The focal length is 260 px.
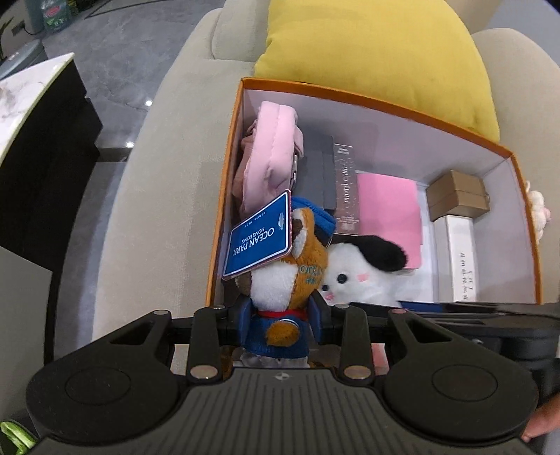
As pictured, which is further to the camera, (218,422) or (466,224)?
(466,224)

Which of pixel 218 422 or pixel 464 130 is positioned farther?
pixel 464 130

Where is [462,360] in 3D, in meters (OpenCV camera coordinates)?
(0.050, 0.035, 0.054)

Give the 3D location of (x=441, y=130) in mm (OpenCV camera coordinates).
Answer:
(156, -104, 208)

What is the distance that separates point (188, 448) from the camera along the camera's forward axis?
35mm

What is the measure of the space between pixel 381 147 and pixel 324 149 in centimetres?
6.6

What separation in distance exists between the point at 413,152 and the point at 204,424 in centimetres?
28.7

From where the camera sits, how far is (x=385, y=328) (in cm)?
9.1

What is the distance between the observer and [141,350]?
6.4cm

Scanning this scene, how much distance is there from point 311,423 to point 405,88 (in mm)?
276

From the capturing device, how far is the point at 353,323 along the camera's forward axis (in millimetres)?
91

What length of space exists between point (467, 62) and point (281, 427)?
330mm

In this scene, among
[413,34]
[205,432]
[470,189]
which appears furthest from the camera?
[470,189]

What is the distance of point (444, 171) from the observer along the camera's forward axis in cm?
26.4

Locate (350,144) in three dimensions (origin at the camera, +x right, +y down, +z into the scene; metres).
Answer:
(0.068, -0.092, 0.248)

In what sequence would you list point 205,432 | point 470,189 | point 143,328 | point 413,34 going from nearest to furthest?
point 205,432 < point 143,328 < point 413,34 < point 470,189

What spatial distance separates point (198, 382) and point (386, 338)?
0.070 metres

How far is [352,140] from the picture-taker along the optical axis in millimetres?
242

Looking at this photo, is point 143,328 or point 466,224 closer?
point 143,328

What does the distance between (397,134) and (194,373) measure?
25.4 cm

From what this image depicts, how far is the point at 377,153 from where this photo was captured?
0.257 metres

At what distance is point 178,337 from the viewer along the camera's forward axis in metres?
0.090

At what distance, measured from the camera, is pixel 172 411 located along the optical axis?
0.043 metres
